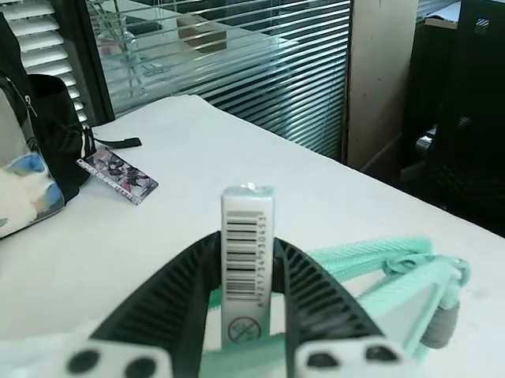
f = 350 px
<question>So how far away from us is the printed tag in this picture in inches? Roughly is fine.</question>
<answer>19 inches</answer>
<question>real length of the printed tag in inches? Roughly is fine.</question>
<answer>4 inches</answer>
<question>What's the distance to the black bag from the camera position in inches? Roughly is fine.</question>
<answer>16 inches</answer>
